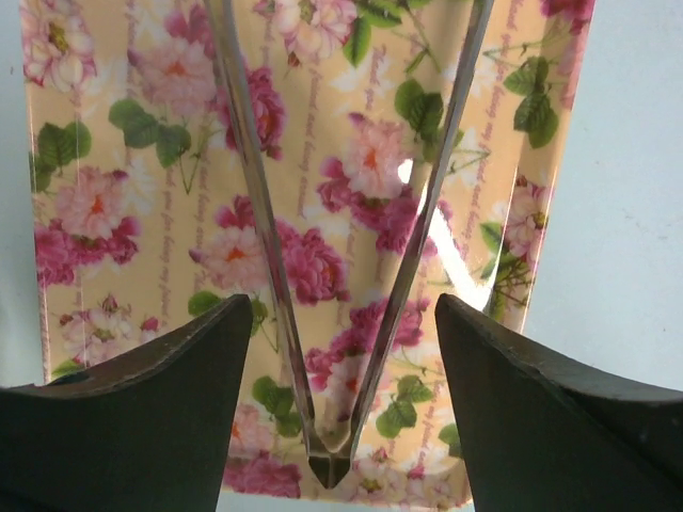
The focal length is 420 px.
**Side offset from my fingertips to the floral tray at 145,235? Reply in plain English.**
Relative to the jaws, the side-to-side position of the floral tray at 145,235 is 8.9 cm to the left.

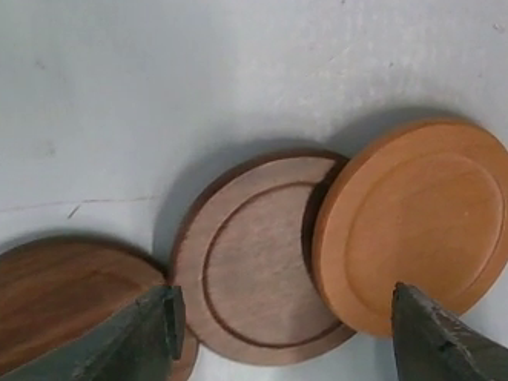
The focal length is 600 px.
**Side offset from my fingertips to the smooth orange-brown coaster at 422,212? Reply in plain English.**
Relative to the jaws, the side-to-side position of the smooth orange-brown coaster at 422,212 is 5.2 cm to the right.

